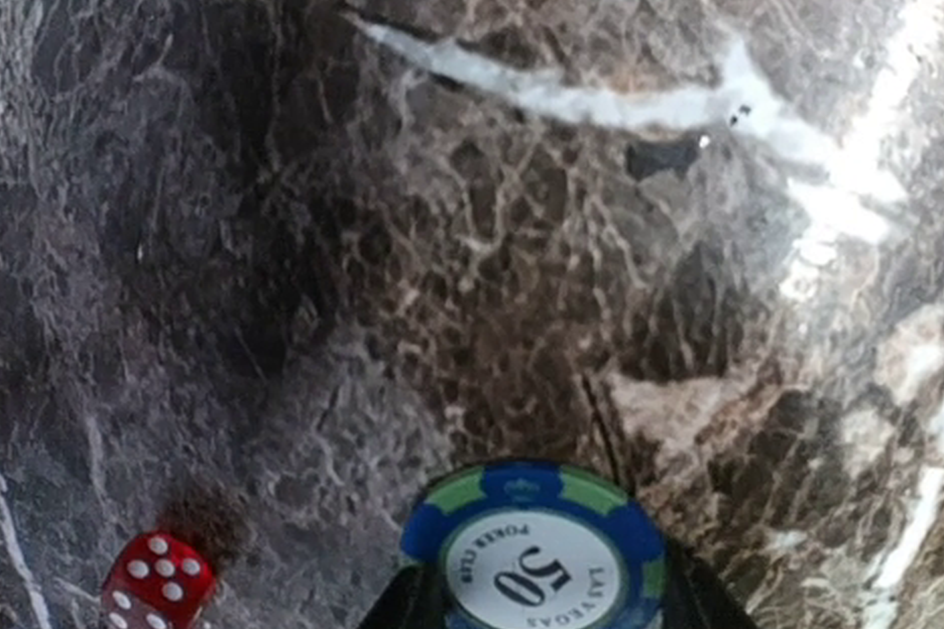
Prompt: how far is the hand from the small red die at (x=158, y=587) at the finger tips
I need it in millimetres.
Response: 64 millimeters

